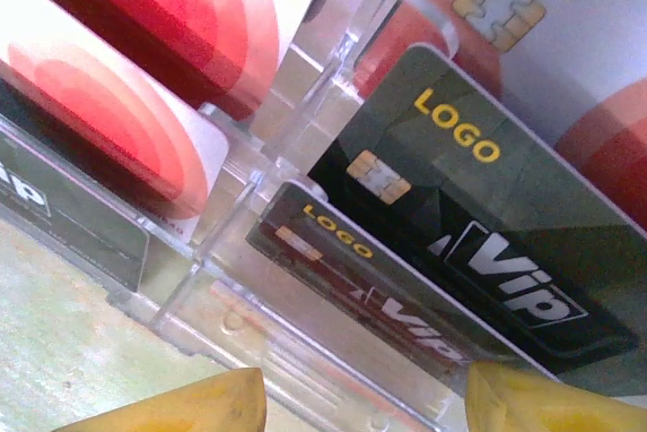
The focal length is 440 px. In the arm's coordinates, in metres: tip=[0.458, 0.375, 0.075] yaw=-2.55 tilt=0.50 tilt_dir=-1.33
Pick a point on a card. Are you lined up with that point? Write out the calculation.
Card: at (434, 167)
Going straight down, the gripper lands at: (333, 327)
Gap right in the picture ≈ 0.007 m
Gap up in the picture ≈ 0.043 m
Picture right, in the arm's axes = (cos(yaw), sin(yaw)) = (cos(-2.55), sin(-2.55)) = (-0.830, -0.558)
Picture up, in the arm's axes = (-sin(yaw), cos(yaw)) = (0.558, -0.830)
Move = gap right × picture right + gap up × picture up = 0.007 × (-0.830, -0.558) + 0.043 × (0.558, -0.830) = (0.018, -0.040) m
New position = tip + move = (0.458, 0.375) + (0.018, -0.040) = (0.476, 0.335) m
Length of the move = √(0.018² + (-0.040)²) = 0.044 m
Lined up (within 0.02 m)? 0.044 ≥ 0.02, so no
